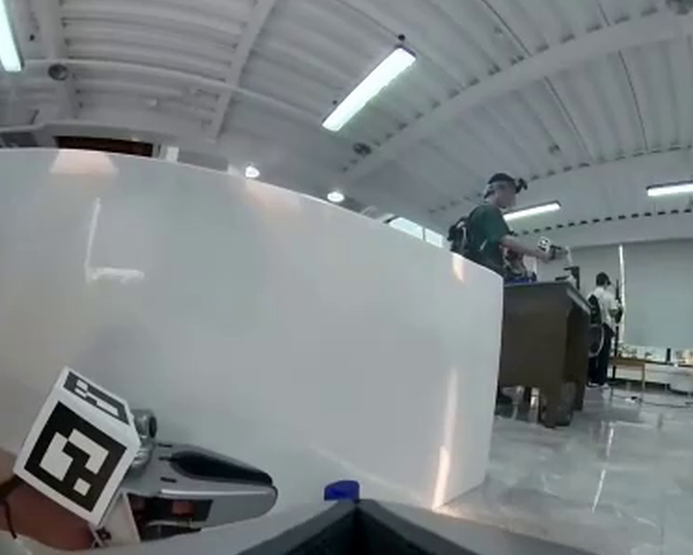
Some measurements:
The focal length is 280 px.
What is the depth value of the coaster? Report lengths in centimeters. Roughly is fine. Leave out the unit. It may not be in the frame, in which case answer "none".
none
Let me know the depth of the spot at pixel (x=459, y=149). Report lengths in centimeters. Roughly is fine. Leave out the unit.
357
